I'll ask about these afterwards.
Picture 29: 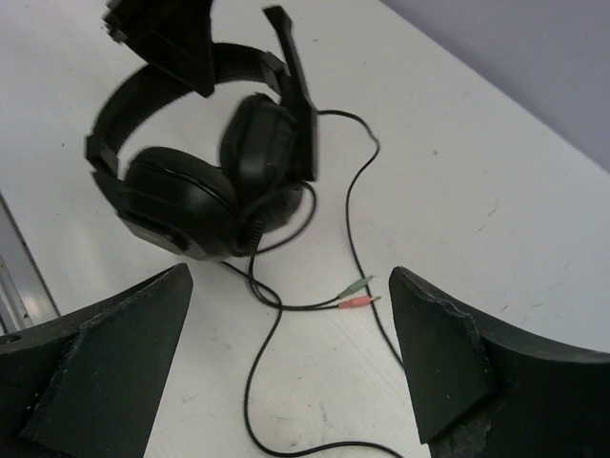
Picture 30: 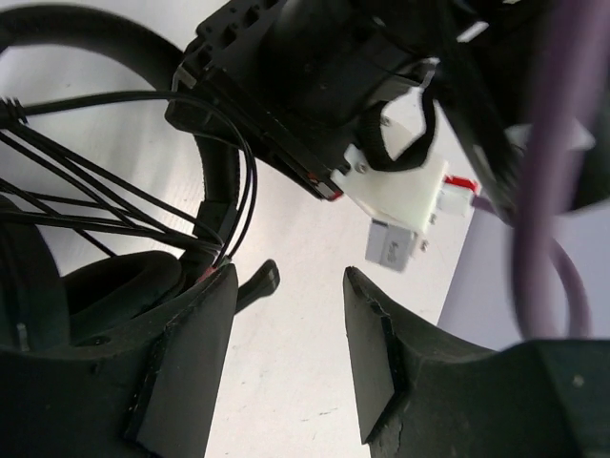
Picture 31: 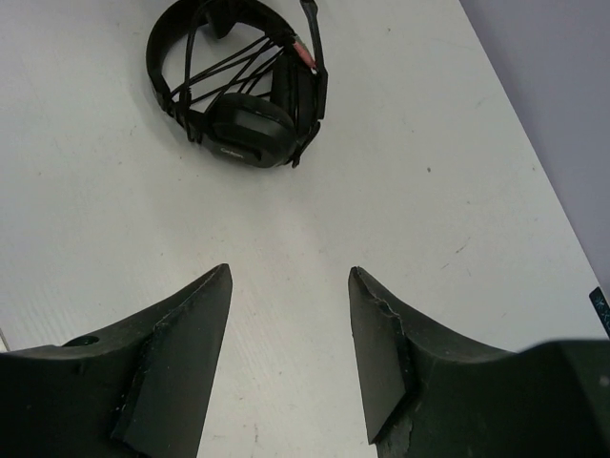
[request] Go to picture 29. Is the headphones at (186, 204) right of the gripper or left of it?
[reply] Left.
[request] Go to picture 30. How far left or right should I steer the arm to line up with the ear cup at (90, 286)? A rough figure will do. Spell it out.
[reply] Ten centimetres left.
